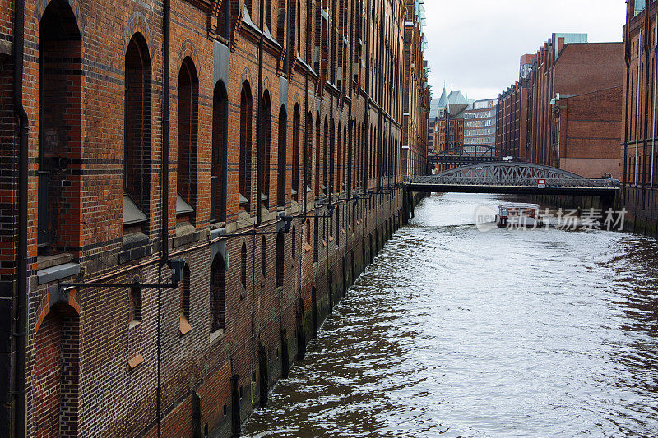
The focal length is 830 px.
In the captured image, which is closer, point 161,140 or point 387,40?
point 161,140

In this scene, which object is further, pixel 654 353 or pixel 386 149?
pixel 386 149

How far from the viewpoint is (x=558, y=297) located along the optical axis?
90.0 feet

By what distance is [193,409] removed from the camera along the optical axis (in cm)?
1049

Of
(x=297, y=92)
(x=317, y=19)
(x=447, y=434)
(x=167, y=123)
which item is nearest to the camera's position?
(x=167, y=123)

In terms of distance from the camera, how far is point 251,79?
46.8 feet

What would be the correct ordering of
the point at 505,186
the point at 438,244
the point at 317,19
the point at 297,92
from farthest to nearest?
the point at 505,186
the point at 438,244
the point at 317,19
the point at 297,92

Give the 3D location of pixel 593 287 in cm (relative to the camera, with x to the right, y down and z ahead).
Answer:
(946, 244, 2961)

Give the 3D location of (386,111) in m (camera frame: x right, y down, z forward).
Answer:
(3.50, -6.50, 49.97)

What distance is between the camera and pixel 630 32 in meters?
60.0

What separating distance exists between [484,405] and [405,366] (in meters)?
2.90

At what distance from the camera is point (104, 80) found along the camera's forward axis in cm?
795

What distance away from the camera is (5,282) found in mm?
6301

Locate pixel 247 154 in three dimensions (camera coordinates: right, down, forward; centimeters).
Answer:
(-143, -113, 1462)

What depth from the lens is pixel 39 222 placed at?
7.27m

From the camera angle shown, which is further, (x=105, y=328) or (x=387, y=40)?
(x=387, y=40)

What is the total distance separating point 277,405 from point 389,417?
198 centimetres

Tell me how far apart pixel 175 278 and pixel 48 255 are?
165cm

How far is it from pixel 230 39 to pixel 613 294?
1959cm

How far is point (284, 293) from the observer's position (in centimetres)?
1717

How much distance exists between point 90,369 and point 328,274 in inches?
630

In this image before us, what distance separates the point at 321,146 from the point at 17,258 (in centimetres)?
1785

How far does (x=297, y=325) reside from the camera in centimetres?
1841
